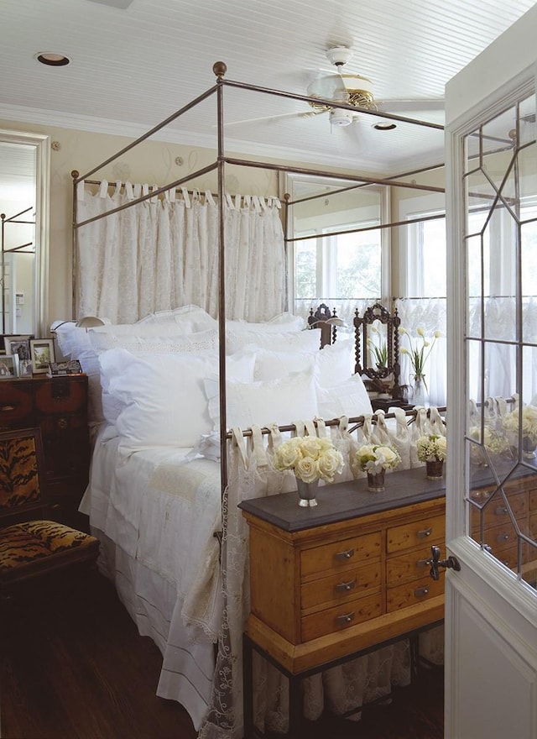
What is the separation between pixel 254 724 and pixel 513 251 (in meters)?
1.79

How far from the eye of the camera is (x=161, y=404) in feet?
10.3

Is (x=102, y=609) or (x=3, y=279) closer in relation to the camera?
(x=102, y=609)

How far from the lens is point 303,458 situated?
2.12 metres

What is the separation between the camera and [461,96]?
1445 mm

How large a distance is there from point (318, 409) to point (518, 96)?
7.62ft

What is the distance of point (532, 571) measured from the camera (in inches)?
48.5

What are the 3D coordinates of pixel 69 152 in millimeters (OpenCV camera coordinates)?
(-1182, -1287, 3861)

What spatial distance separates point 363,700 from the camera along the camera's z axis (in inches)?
94.3

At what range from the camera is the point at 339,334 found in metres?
4.98

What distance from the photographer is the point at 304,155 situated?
15.5 feet

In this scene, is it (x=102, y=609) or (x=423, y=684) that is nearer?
(x=423, y=684)

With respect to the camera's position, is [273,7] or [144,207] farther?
[144,207]

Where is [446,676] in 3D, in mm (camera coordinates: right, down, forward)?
(443, 762, 1616)

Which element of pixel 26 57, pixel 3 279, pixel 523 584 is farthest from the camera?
pixel 3 279

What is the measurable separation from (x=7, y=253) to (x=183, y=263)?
1061 millimetres

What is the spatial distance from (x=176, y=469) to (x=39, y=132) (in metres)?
2.27

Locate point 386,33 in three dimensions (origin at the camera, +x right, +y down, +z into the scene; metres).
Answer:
(0.51, -1.44, 2.80)

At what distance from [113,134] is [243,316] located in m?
1.40

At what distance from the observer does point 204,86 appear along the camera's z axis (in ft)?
11.2

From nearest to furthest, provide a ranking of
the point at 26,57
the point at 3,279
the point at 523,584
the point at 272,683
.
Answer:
the point at 523,584 < the point at 272,683 < the point at 26,57 < the point at 3,279

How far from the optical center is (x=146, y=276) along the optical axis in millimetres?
4090

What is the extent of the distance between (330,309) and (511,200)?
368cm
